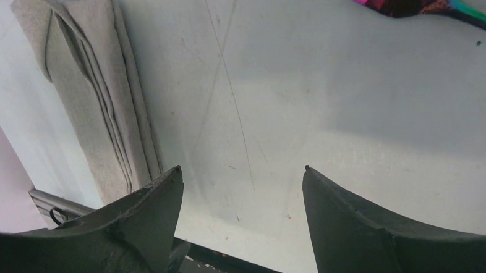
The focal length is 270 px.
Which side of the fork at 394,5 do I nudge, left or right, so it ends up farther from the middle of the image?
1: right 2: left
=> 2
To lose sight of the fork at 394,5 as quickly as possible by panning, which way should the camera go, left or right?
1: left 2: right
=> 1
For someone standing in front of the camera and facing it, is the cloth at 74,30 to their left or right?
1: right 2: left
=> 1
